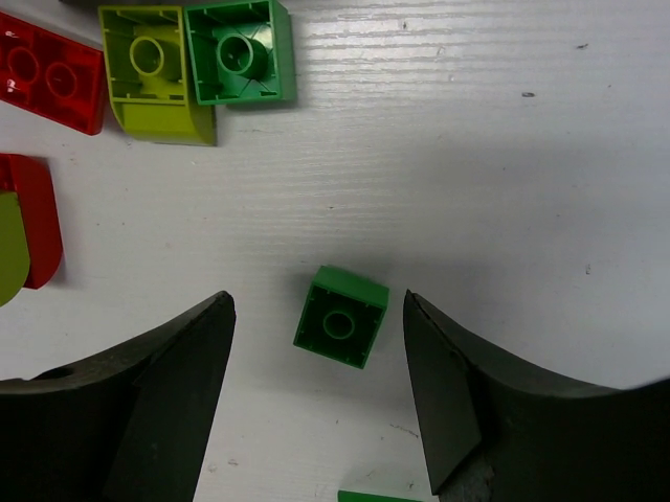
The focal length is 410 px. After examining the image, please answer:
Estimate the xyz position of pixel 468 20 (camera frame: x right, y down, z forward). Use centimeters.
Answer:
(4.7, -8.4, 14.4)

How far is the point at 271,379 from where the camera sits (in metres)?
0.210

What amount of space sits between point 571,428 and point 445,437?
5.2 cm

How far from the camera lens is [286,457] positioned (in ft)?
0.743

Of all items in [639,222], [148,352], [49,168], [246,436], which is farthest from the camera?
[246,436]

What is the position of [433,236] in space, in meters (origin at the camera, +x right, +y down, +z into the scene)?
(0.041, -0.008, 0.172)

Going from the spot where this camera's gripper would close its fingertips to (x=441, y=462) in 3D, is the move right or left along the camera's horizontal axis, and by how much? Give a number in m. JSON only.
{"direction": "right", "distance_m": 0.032}

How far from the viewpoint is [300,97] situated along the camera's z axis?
0.163 meters

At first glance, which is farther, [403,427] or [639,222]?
[403,427]

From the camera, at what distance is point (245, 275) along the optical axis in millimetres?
193

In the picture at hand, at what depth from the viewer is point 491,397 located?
69 mm

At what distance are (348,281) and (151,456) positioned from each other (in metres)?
0.103

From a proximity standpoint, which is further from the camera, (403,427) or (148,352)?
(403,427)

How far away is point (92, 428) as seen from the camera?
2.51 inches

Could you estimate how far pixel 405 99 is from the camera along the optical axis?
15.6 centimetres

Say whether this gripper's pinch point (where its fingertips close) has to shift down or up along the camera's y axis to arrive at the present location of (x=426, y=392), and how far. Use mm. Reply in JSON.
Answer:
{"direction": "down", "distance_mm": 22}

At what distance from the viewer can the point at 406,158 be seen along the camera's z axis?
0.536ft

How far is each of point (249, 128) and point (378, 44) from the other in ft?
0.198

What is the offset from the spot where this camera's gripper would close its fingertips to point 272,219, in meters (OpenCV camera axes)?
(-0.021, -0.033, 0.032)

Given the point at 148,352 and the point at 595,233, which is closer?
the point at 148,352

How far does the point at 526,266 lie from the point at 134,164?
0.177 m

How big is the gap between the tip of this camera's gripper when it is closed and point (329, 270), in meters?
0.033

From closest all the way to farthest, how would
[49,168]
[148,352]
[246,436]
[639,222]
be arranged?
[148,352] → [639,222] → [49,168] → [246,436]

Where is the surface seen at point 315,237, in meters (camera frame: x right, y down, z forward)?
(-0.009, -0.008, 0.181)

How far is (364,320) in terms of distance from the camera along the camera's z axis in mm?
170

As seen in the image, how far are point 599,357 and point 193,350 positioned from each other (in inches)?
6.61

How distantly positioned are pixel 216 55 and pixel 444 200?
0.104 m
